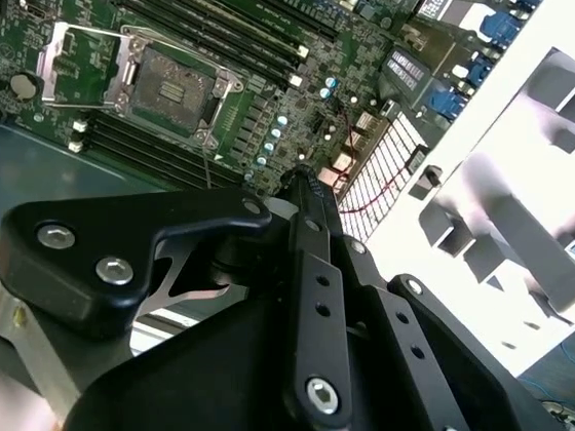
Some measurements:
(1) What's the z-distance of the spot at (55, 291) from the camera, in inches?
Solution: 2.7 in
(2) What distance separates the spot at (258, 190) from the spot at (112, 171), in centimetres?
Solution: 13.4 cm
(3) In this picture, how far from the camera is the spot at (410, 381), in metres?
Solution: 0.076 m
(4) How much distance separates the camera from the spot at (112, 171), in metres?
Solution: 0.368 m
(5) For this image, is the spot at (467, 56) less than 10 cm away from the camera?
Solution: no
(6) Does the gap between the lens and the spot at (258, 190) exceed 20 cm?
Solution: yes
